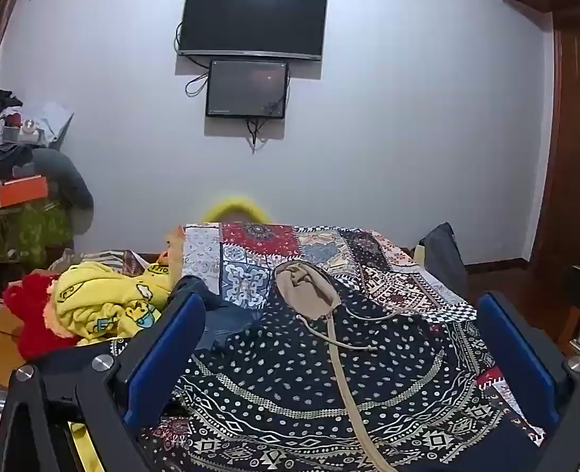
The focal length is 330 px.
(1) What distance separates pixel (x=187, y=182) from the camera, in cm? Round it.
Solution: 166 cm
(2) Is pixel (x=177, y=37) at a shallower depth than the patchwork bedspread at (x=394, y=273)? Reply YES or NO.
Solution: NO
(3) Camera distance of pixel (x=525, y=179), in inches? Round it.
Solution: 75 in
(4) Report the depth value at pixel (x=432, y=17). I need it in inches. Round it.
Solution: 58 in
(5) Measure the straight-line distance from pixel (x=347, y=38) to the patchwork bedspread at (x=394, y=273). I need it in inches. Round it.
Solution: 51 in
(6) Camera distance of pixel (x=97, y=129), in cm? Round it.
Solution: 150 cm
